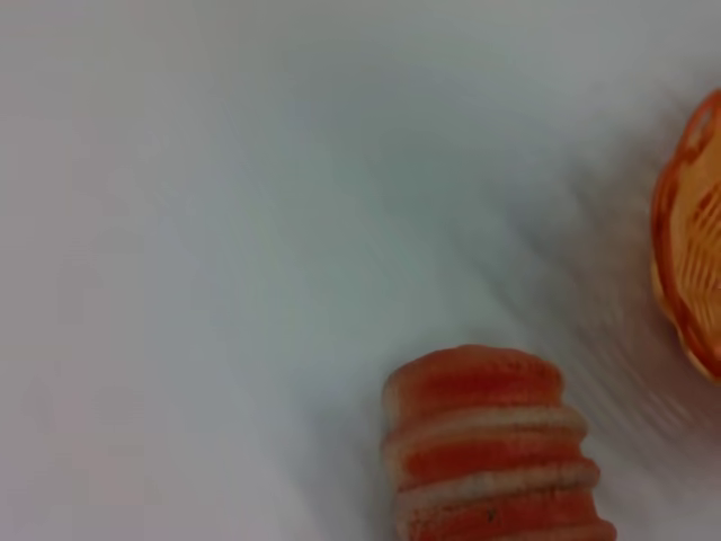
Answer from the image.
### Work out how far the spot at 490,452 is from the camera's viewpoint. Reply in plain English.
The spot at 490,452 is at a depth of 7.0 in.

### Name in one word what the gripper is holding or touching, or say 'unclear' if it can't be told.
Unclear

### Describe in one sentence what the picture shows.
A reddish-orange ridged object with paler bands is at the bottom of a pale surface, and part of a woven basket is at the right edge.

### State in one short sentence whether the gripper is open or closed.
It can't be determined because no gripper jaws are clearly visible.

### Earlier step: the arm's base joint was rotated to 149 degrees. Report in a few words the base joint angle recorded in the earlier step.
149 degrees

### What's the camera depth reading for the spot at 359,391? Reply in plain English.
As far as I can tell, the spot at 359,391 is 8.7 in from the camera.

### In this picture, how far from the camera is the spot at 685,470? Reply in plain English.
The camera is separated from the spot at 685,470 by 9.0 in.

